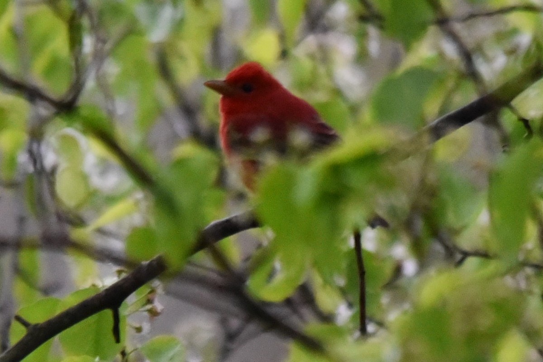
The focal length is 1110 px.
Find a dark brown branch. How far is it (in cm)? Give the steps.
Pixel: (360, 283)
Endpoints: (357, 230), (364, 335)
Apparent size = sqrt((364 - 357)^2 + (335 - 230)^2) = 105 px
Physical size ≈ 5.9 cm
Distance = focal length * physical size / apparent size = 1110 * 5.9 / 105 = 62.4 cm
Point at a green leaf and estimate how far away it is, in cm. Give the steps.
Pixel: (184, 201)
Endpoints: (170, 266), (198, 146)
Apparent size = sqrt((198 - 170)^2 + (266 - 146)^2) = 123 px
Physical size ≈ 5.2 cm
Distance = focal length * physical size / apparent size = 1110 * 5.2 / 123 = 46.9 cm
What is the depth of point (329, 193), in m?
0.460
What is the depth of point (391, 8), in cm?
56.0
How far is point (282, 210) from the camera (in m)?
0.458
